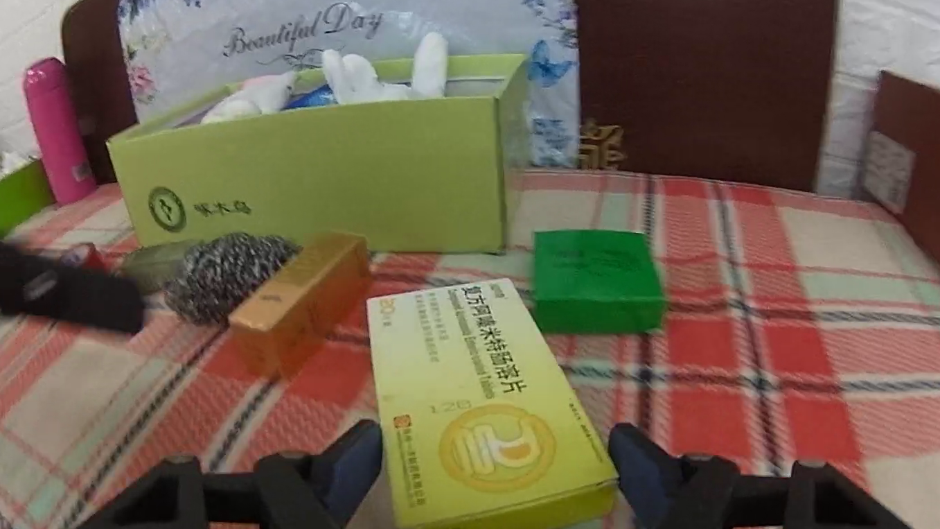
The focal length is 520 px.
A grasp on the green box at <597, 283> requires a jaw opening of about 58 mm.
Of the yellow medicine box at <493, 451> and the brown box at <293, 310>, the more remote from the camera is the brown box.
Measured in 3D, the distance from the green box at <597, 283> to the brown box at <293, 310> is 133 mm.
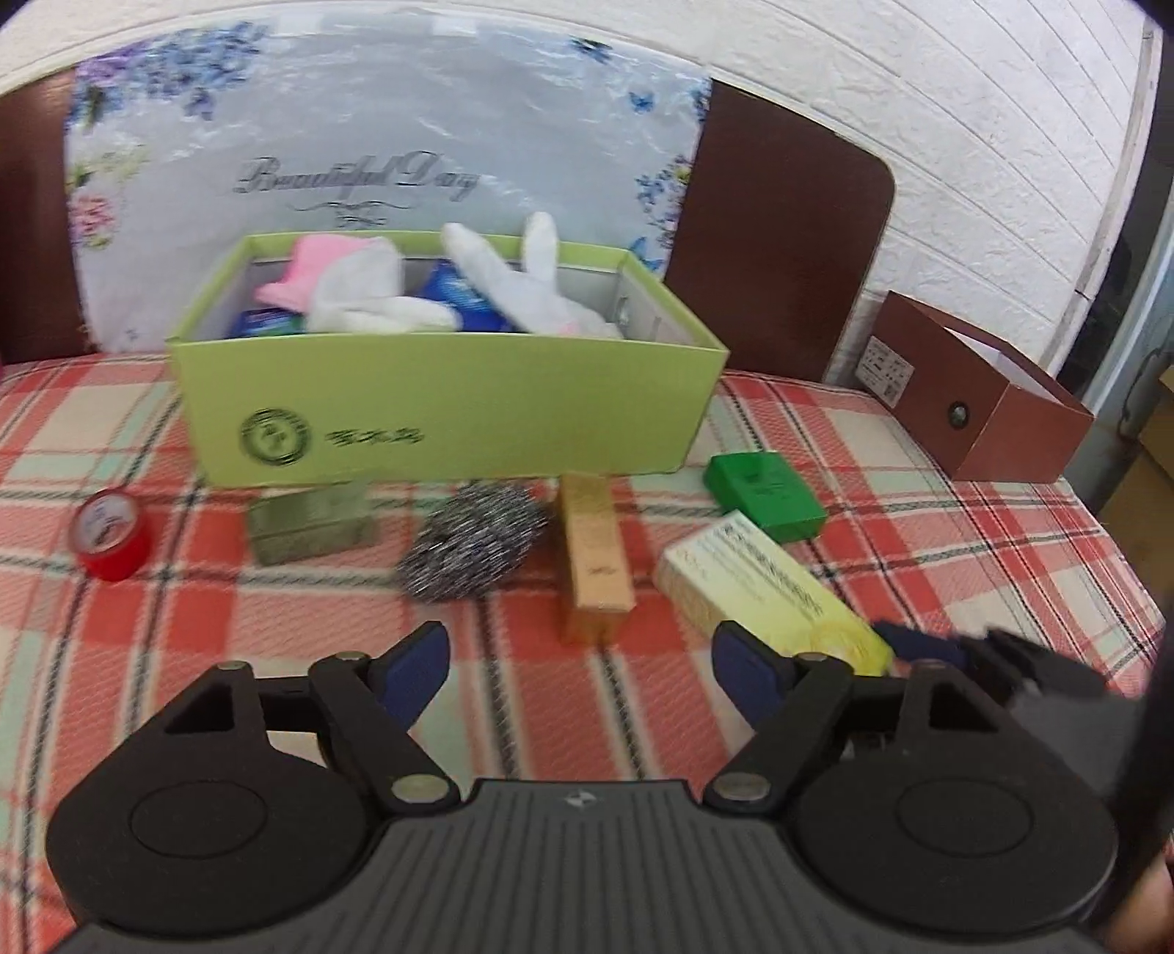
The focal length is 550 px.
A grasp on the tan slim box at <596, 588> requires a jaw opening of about 27 mm.
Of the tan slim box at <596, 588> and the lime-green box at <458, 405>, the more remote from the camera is the lime-green box.
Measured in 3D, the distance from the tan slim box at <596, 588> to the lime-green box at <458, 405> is 108 mm.
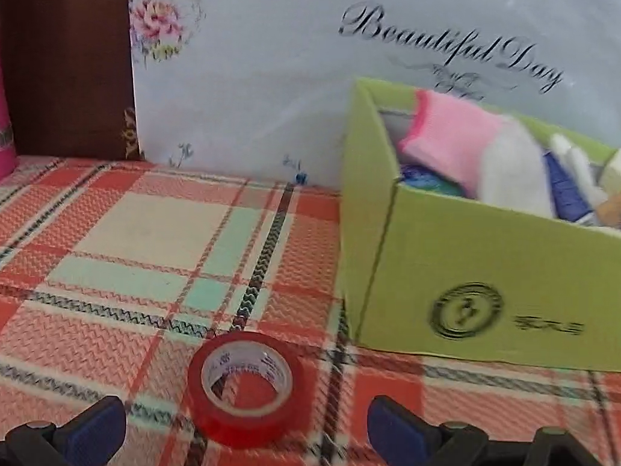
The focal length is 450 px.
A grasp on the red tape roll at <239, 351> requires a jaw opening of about 45 mm.
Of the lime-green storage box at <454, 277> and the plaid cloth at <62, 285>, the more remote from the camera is the plaid cloth.
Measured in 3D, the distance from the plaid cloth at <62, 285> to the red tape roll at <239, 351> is 110 mm.
